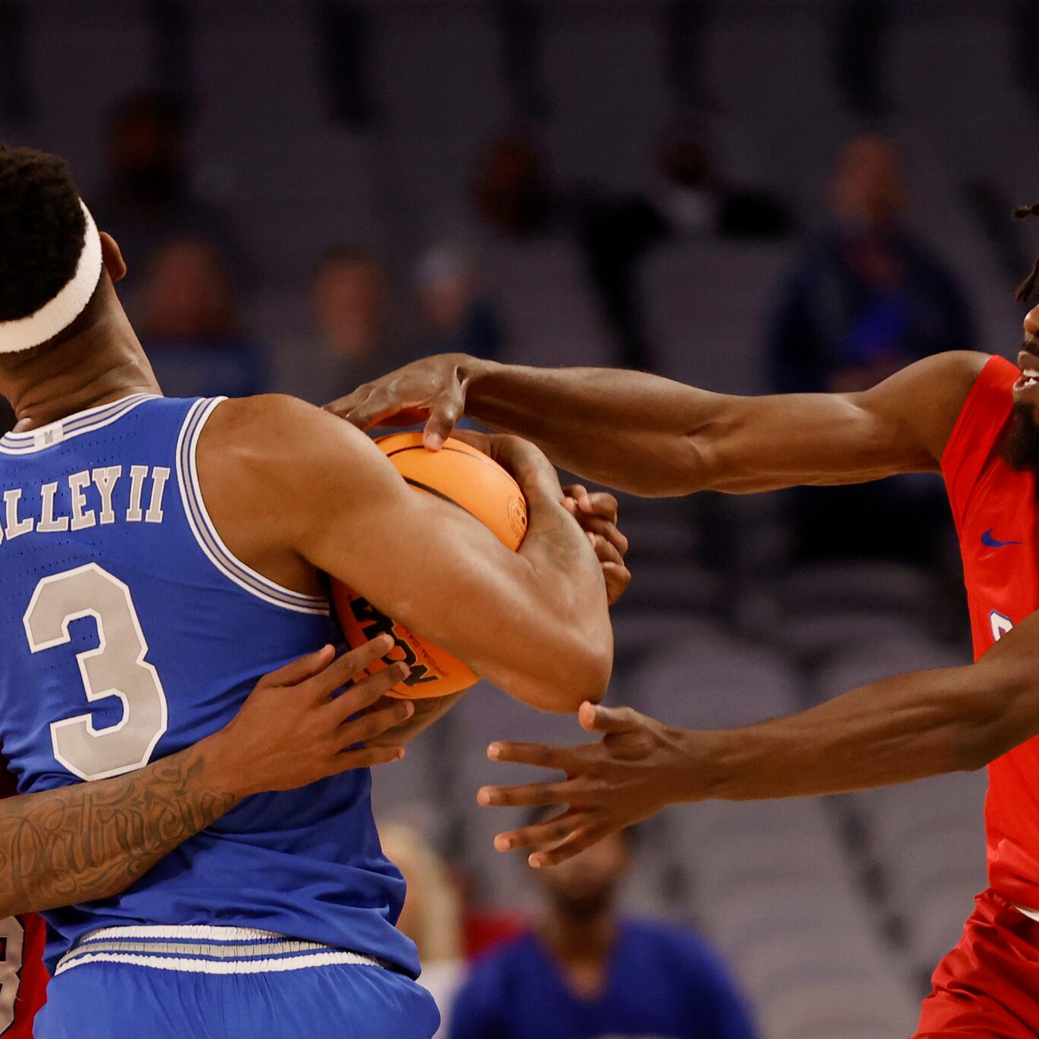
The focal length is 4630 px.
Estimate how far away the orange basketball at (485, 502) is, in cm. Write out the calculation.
Endpoints: (473, 447), (392, 695)
Real size ≈ 38.2 cm
Apparent size = √((473 - 392)² + (695 - 447)²) = 261 px
Depth = focal length × real size / apparent size = 4630 × 38.2 / 261 = 677.6 cm
